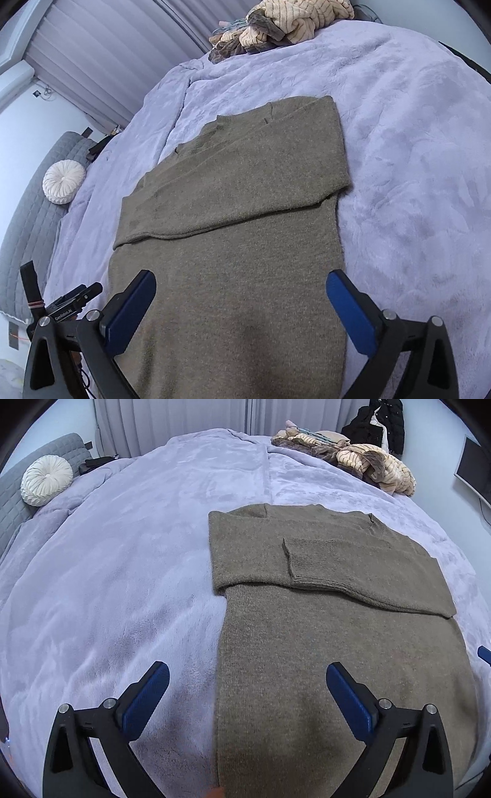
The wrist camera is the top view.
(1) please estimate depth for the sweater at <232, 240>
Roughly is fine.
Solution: 21 centimeters
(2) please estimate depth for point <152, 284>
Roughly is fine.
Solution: 9 centimeters
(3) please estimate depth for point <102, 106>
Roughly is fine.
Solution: 158 centimeters
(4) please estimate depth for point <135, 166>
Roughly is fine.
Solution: 53 centimeters
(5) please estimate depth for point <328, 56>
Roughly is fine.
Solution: 27 centimeters
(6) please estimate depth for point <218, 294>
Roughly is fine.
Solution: 18 centimeters
